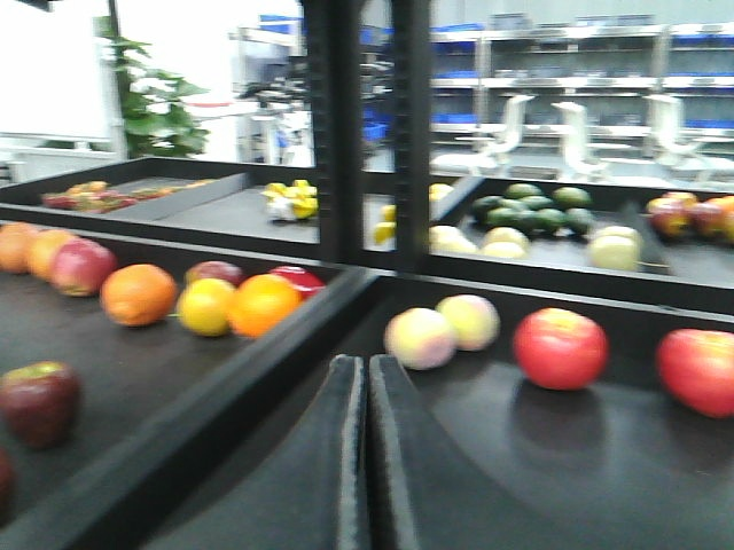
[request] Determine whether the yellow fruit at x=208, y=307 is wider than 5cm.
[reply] yes
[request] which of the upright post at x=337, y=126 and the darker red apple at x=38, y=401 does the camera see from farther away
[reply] From the camera's viewpoint, the farther of the upright post at x=337, y=126 and the darker red apple at x=38, y=401 is the upright post.
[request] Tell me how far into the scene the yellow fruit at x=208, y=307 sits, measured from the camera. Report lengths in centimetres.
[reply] The estimated depth of the yellow fruit at x=208, y=307 from the camera is 77.7cm.
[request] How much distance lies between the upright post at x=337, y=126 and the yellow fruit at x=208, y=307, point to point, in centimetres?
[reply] Between the upright post at x=337, y=126 and the yellow fruit at x=208, y=307, the distance is 33.1cm.
